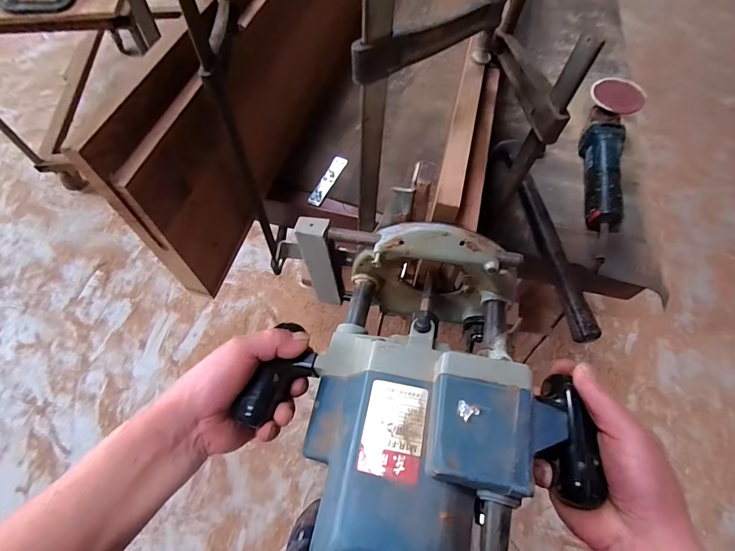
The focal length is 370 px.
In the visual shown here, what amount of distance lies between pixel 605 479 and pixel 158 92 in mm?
538

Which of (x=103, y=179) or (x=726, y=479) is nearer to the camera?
(x=103, y=179)

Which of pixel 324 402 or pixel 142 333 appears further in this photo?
pixel 142 333

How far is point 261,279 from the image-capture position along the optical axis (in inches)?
58.15

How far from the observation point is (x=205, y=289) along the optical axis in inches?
22.36

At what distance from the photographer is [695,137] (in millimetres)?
1845

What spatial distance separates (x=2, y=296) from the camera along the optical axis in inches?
54.95

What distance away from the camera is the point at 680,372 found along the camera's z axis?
1306 millimetres

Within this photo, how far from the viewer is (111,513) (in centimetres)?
25.4

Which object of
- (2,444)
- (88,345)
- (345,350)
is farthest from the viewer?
(88,345)

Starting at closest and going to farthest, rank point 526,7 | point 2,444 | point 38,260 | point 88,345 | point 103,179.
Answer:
1. point 103,179
2. point 526,7
3. point 2,444
4. point 88,345
5. point 38,260

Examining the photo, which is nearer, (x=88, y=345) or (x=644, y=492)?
(x=644, y=492)

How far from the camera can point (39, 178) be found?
1.656 meters

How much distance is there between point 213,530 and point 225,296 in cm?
75.3

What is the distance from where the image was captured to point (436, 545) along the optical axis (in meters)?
0.223

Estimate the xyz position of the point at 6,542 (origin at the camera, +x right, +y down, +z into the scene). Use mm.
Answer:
(-218, 162, 226)

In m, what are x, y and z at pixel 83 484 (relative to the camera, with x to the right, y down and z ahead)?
(-0.190, 0.140, 0.250)

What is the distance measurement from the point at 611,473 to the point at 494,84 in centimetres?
41.3

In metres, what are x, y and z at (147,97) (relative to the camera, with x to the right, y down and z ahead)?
(-0.234, -0.190, 0.399)

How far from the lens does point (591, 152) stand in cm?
70.2

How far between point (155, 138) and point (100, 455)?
307mm

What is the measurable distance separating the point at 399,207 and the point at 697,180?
1998 mm

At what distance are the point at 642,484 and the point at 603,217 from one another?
512 millimetres
